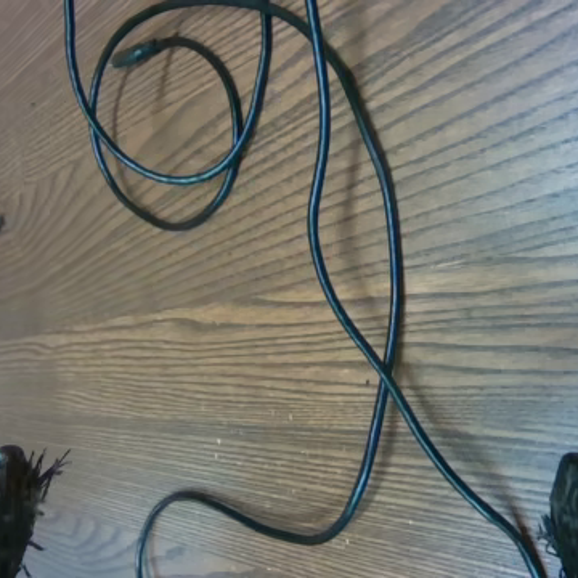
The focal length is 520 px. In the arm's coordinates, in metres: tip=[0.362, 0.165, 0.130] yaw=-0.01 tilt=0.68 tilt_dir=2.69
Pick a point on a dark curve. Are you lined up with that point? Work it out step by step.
Dark curve: at (143, 50)
Going straight down, the gripper lands at: (512, 332)
Gap right in the picture ≈ -0.224 m
Gap up in the picture ≈ 0.142 m
Picture right, in the arm's axes = (cos(yaw), sin(yaw)) = (cos(-0.01), sin(-0.01)) = (1.000, -0.010)
Picture up, in the arm's axes = (-sin(yaw), cos(yaw)) = (0.010, 1.000)
Move = gap right × picture right + gap up × picture up = -0.224 × (1.000, -0.010) + 0.142 × (0.010, 1.000) = (-0.223, 0.144) m
New position = tip + move = (0.362, 0.165) + (-0.223, 0.144) = (0.139, 0.309) m
Length of the move = √((-0.223)² + 0.144²) = 0.265 m
Lined up (within 0.02 m)? 0.265 ≥ 0.02, so no
